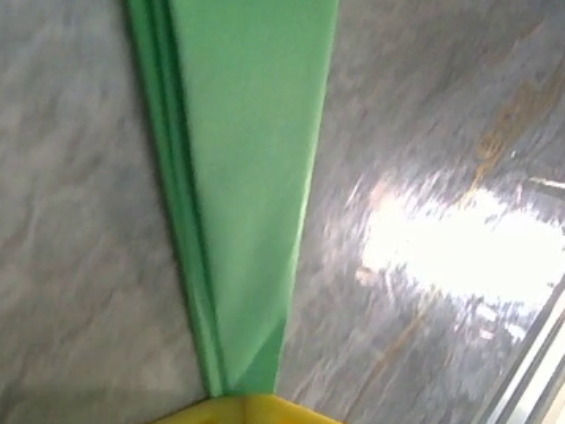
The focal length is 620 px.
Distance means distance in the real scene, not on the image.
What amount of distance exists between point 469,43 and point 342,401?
7.3 centimetres

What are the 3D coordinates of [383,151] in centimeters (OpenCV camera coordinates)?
(1.7, -1.0, 10.8)

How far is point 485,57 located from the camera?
0.128 metres

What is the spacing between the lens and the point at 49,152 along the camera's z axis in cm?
6.0

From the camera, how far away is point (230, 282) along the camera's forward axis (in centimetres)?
8.4

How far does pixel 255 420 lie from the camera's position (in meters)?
0.081

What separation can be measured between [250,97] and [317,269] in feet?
0.115

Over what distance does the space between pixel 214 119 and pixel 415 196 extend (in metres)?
0.058

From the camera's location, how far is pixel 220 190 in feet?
0.255

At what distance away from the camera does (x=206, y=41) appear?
0.070 meters

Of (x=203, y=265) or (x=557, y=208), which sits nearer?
(x=203, y=265)

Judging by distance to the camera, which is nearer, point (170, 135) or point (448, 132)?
point (170, 135)

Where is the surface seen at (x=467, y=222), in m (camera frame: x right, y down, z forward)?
(0.041, 0.002, 0.143)

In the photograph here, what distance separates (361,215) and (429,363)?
5.7 centimetres

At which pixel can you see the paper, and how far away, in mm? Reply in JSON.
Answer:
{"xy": [247, 87], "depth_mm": 77}

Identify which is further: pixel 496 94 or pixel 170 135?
pixel 496 94

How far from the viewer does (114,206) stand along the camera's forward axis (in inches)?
2.66

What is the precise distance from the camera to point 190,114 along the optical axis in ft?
0.232
